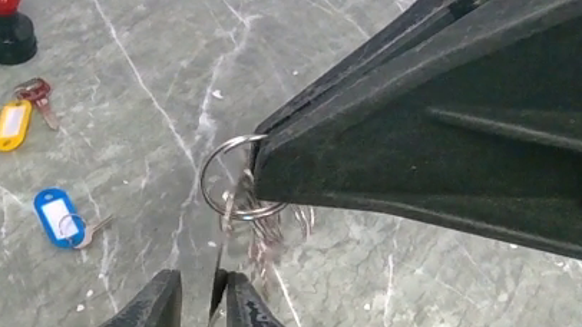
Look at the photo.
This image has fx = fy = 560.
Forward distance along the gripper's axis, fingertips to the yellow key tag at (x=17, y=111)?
23.5cm along the approach axis.
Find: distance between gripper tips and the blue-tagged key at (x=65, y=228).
It measures 23.1cm.
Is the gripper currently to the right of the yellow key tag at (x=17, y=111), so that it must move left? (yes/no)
yes
